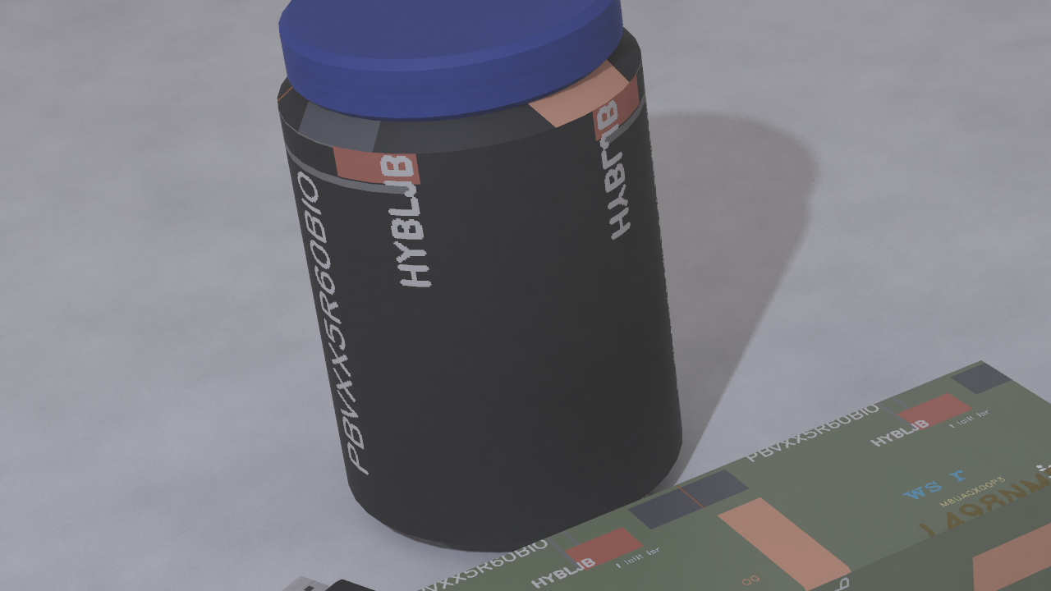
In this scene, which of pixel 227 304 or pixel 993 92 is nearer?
pixel 227 304

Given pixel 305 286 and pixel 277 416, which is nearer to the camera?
pixel 277 416

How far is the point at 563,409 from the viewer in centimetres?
56.6

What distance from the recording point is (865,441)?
54.5 cm

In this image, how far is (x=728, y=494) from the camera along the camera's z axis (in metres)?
0.533

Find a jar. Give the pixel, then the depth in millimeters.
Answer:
(483, 259), 545 millimeters

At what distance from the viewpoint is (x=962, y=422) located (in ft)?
1.793

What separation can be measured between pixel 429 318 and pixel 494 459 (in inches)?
1.53

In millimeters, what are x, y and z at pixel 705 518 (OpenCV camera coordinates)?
(38, 47, 526)

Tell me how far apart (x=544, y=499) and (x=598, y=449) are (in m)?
0.017

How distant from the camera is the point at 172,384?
0.680m

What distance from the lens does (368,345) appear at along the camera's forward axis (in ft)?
1.858

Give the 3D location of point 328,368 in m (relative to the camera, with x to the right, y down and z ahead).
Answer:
(-0.047, 0.017, 0.592)

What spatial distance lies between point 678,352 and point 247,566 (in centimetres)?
13.6

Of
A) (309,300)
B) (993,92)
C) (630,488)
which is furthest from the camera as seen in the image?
(993,92)

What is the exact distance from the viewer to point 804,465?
1.770 ft

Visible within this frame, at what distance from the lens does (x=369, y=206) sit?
21.43 inches

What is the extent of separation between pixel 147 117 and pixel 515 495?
0.320m
